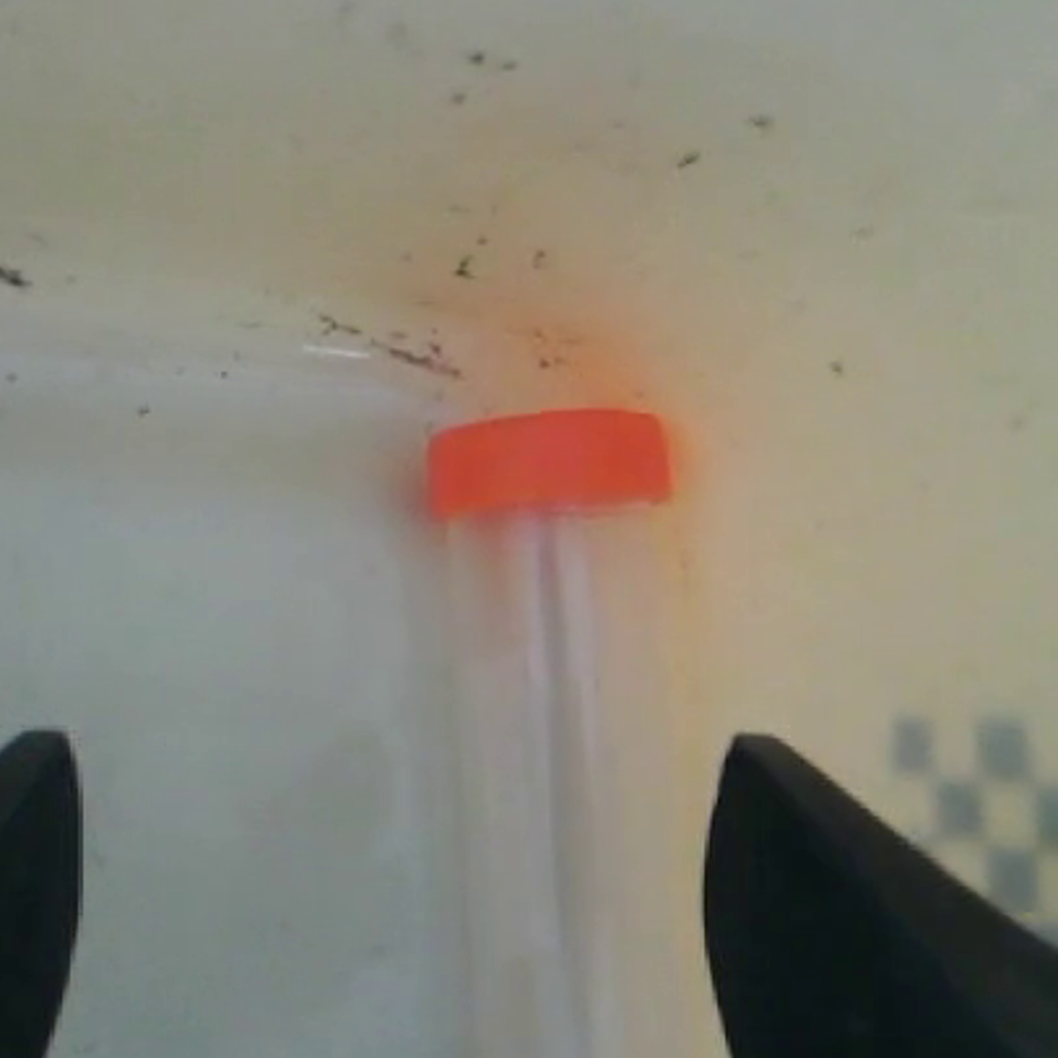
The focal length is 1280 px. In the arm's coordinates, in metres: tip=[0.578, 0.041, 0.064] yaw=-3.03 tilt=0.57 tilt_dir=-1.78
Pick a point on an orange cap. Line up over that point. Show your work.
Orange cap: at (547, 461)
Where the gripper would land: (320, 791)
Offset right in the image: about 0.029 m
Offset up in the image: about 0.048 m
Image right, in the arm's axes = (cos(yaw), sin(yaw)) = (cos(-3.03), sin(-3.03)) = (-0.994, -0.111)
Image up, in the arm's axes = (-sin(yaw), cos(yaw)) = (0.111, -0.994)
Move = offset right * image right + offset up * image up = 0.029 * (-0.994, -0.111) + 0.048 * (0.111, -0.994) = (-0.023, -0.051) m
Goal = tip + move = (0.578, 0.041) + (-0.023, -0.051) = (0.555, -0.010) m
Length of the move = sqrt((-0.023)^2 + (-0.051)^2) = 0.056 m
Lined up before moving (within 0.02 m)? 0.056 >= 0.02, so no
